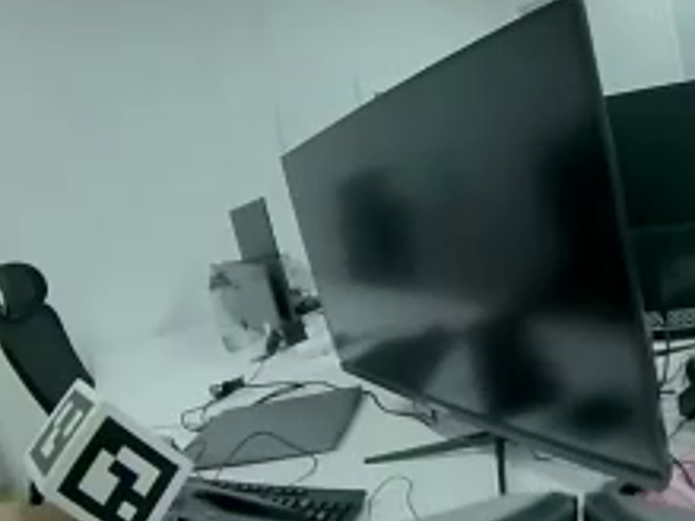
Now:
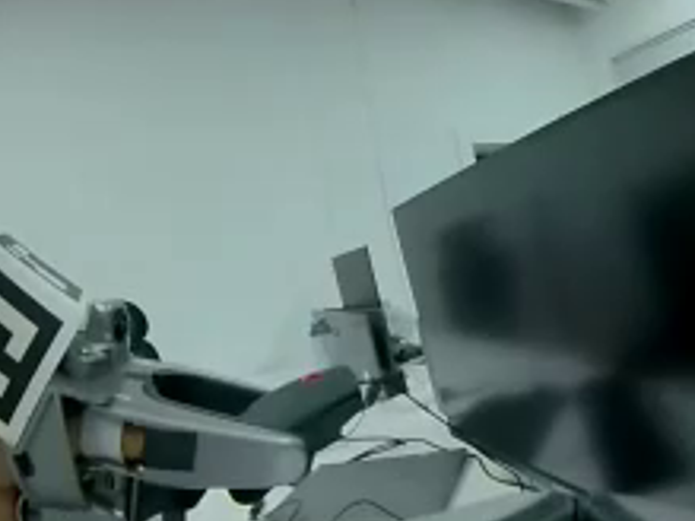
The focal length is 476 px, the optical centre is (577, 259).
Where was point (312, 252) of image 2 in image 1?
[210, 207]
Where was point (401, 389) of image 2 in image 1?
[301, 338]
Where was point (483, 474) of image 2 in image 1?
[377, 408]
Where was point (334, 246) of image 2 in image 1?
[229, 199]
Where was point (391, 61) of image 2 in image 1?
[292, 8]
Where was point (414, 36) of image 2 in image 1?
out of view
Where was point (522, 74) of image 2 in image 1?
[427, 23]
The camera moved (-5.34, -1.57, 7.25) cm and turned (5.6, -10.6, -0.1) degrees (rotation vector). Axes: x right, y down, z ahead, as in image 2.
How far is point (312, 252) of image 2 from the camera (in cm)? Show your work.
Match in image 1: (210, 207)
Lens distortion: too large to triangulate
Depth by eye ≈ 225.1 cm
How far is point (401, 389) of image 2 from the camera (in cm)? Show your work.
Match in image 1: (301, 338)
Lens distortion: too large to triangulate
Depth by eye ≈ 128.2 cm
